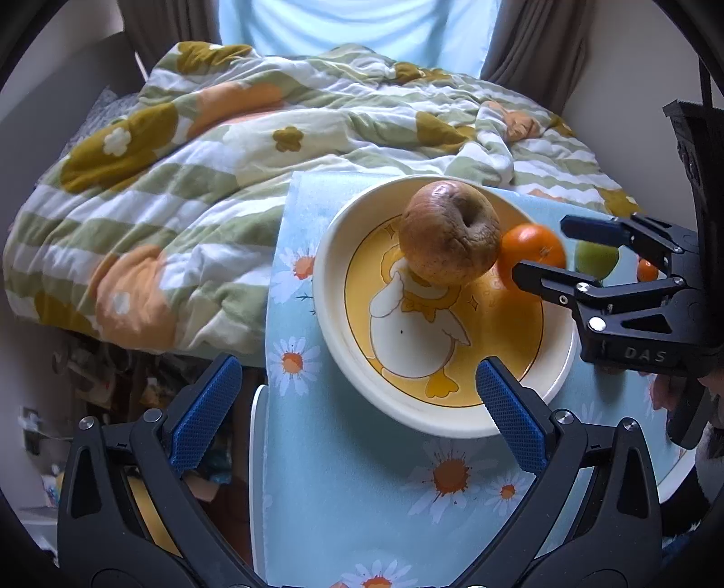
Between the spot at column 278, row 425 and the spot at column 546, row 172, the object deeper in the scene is the spot at column 546, row 172.
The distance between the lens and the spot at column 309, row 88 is 631 mm.
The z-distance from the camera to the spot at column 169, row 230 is 444 mm.
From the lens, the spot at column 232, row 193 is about 494 mm away.
